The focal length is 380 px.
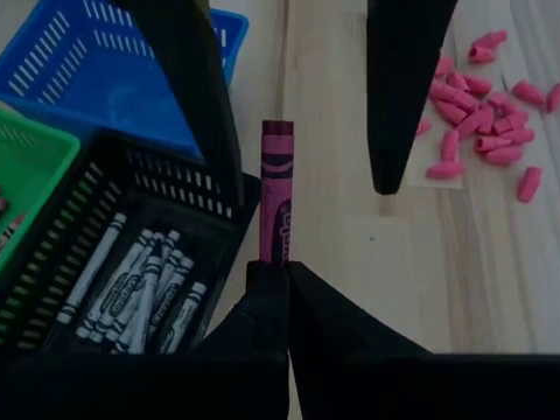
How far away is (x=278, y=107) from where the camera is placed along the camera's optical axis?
1.010ft

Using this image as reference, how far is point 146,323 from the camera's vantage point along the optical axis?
21.7cm

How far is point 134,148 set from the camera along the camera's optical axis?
0.228 meters

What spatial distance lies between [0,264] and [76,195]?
0.055 m

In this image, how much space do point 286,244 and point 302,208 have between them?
168mm

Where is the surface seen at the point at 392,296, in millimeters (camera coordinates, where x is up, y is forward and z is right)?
(-57, 252, 73)

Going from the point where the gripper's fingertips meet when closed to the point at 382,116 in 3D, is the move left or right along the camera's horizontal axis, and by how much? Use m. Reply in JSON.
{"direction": "right", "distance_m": 0.022}

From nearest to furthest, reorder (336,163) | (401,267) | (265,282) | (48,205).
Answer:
(265,282)
(48,205)
(401,267)
(336,163)

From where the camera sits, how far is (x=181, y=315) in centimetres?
22.6

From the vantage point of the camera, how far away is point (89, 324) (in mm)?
221

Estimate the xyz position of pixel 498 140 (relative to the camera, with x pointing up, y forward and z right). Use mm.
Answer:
(52, 296, 164)

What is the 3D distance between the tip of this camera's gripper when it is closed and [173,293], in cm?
14.5

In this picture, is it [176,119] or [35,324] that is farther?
[176,119]

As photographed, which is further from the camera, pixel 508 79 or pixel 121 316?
pixel 508 79

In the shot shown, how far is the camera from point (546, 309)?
256 millimetres

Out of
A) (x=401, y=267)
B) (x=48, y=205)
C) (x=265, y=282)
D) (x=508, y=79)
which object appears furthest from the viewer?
(x=508, y=79)

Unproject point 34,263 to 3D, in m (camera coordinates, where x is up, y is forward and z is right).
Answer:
(-0.030, 0.203, -0.138)

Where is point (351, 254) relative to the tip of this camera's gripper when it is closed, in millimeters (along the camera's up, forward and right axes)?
(-11, 153, 46)

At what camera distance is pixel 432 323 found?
0.247 meters

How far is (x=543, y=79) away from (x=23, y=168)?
0.423 meters

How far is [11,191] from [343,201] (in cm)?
24.0

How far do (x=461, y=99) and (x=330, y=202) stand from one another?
0.444ft

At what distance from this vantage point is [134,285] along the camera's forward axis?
9.14 inches

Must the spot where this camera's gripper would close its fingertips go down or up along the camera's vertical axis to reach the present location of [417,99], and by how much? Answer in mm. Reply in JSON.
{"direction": "up", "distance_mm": 45}

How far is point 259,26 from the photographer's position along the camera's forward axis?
0.343m

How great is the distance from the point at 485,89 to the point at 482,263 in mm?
146
